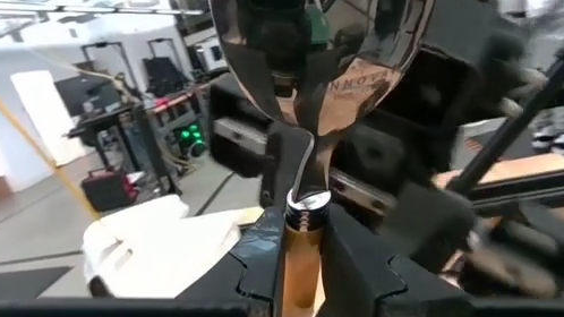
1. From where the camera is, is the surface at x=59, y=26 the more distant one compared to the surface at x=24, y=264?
yes
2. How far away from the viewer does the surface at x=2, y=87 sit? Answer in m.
about 4.83 meters
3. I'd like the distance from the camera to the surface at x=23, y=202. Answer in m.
about 5.18 meters
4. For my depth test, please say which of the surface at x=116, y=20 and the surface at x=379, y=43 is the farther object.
the surface at x=116, y=20
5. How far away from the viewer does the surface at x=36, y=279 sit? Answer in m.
about 2.94 meters
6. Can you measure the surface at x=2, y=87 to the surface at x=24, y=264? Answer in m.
about 2.86 meters
